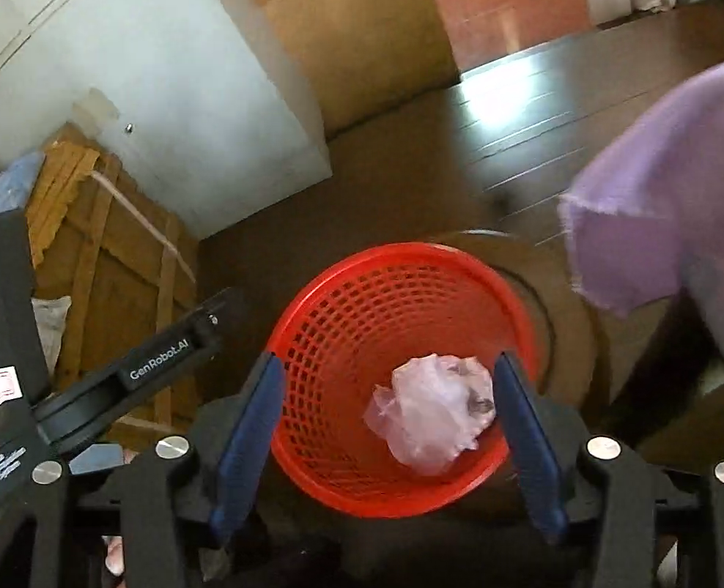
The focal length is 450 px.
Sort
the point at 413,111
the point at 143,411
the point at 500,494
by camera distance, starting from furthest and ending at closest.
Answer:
the point at 413,111 > the point at 143,411 > the point at 500,494

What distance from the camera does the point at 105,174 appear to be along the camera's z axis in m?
1.014

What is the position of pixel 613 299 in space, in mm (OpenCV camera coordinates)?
(175, 7, 281)

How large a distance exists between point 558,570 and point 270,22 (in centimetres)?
160.6

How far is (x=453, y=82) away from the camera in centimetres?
153.3

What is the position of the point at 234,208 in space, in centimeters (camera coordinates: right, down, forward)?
(-40.2, -26.1, 135.5)

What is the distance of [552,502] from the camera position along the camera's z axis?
0.234 feet

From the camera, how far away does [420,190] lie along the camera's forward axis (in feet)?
3.995

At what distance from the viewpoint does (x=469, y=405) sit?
0.409 meters

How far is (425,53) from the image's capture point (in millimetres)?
1416

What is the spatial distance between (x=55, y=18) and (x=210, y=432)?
1.125 m

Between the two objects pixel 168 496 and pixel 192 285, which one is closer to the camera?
pixel 168 496

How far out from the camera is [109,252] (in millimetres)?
962

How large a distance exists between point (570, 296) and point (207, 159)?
105.3 cm

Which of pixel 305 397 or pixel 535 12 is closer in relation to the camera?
pixel 305 397

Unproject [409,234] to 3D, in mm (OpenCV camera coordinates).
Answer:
(124, -153, 1156)

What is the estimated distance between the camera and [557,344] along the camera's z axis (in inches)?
18.63

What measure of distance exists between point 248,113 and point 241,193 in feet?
0.910

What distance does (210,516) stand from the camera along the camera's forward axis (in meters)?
0.070

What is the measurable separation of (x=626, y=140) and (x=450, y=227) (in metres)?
0.969

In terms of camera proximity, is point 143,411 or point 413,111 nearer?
point 143,411

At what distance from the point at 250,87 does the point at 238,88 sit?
0.031 m

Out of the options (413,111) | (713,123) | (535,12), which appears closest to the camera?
(713,123)
